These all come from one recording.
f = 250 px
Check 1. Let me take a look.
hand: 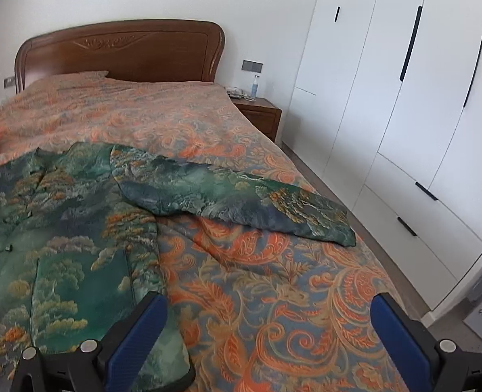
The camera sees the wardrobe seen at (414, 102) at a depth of 41 inches.
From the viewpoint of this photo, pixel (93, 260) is 11 inches away.
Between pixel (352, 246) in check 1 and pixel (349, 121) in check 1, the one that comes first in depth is pixel (352, 246) in check 1.
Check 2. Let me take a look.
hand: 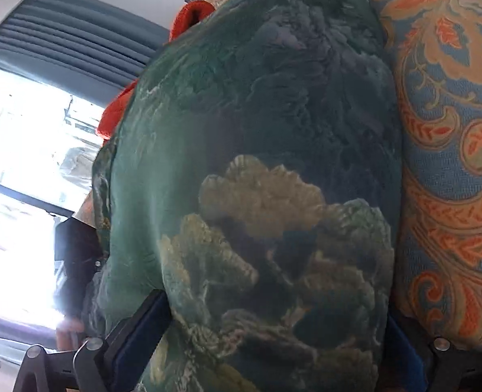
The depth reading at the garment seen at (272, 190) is 3 inches.
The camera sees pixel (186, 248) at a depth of 3 inches.
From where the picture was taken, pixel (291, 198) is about 3 inches away.
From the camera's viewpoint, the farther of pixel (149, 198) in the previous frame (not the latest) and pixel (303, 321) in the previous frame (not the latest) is pixel (149, 198) in the previous frame (not the latest).
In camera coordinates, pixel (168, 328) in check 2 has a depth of 3 inches.
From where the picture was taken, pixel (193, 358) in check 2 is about 3 inches away.
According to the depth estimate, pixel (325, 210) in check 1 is 17 inches from the camera.
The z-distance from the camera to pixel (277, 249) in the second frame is 3 inches.
